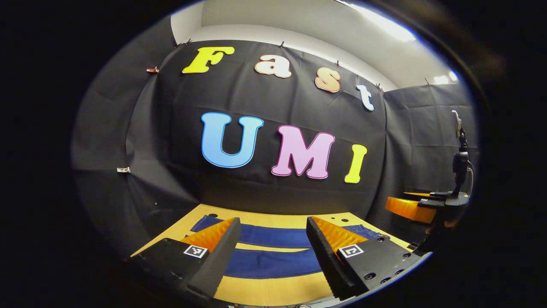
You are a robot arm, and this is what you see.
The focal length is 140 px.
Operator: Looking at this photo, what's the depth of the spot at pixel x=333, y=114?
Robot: ~74.9 cm.
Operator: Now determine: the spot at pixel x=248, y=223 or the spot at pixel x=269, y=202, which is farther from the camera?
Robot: The spot at pixel x=269, y=202.
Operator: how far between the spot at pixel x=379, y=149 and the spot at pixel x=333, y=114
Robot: ~49.5 cm.
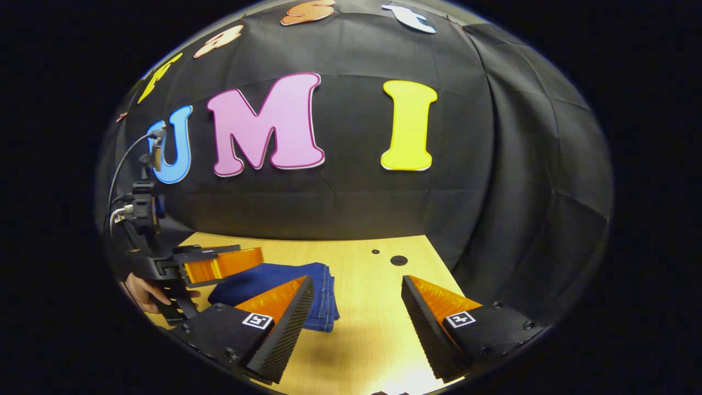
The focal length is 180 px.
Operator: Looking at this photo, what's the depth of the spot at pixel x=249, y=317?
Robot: ~6.0 cm.
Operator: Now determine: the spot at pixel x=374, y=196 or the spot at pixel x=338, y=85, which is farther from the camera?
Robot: The spot at pixel x=374, y=196.
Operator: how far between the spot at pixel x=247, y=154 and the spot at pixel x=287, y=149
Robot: ~13.0 cm.
